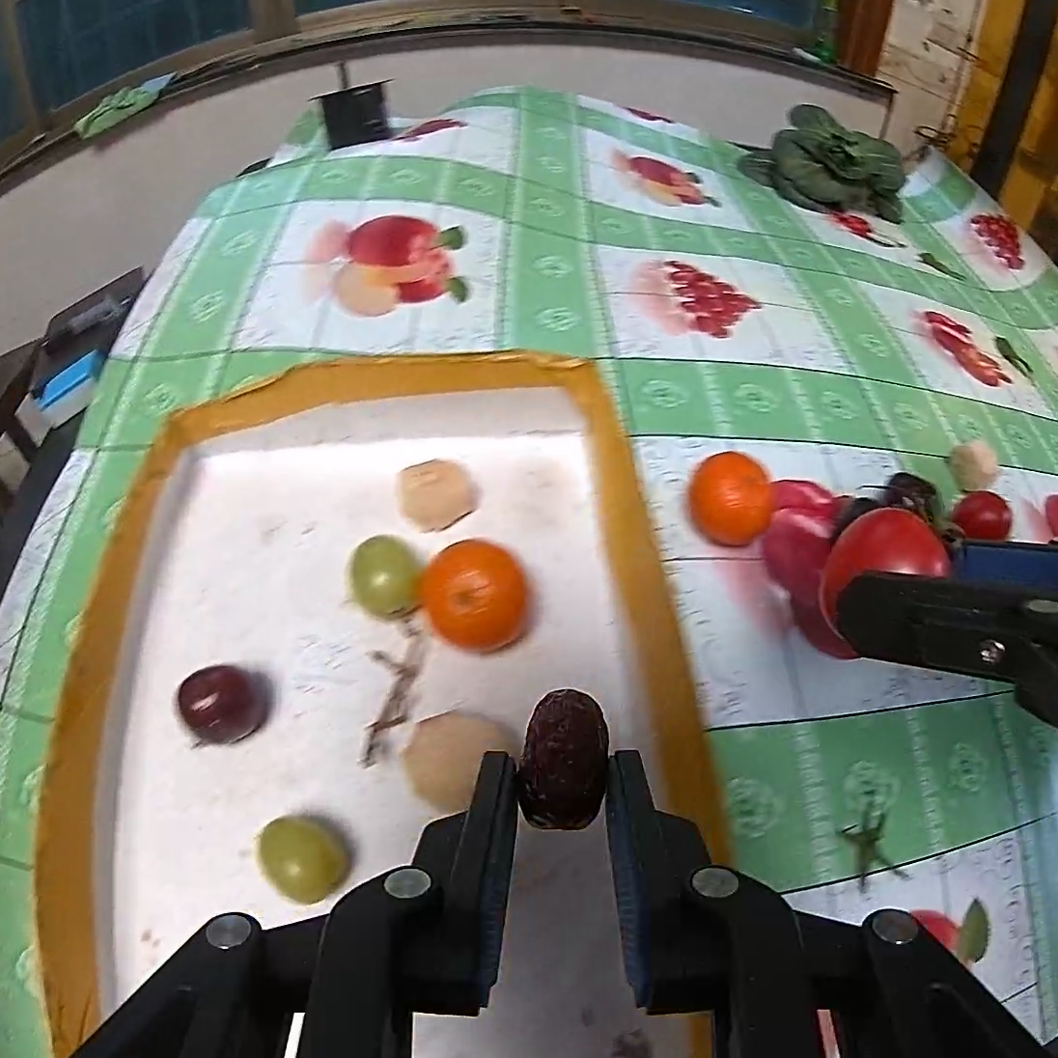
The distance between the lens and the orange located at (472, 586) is 7.1 in.
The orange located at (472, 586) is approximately 1.3 in in width.
